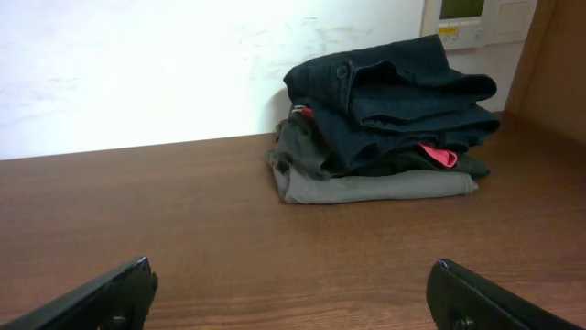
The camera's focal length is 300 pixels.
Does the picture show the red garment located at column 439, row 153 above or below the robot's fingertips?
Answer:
above
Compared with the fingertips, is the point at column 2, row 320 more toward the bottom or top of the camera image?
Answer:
bottom
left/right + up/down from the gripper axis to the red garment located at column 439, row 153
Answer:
196 mm right, 79 mm down
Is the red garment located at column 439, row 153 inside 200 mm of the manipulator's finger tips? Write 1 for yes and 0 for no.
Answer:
0
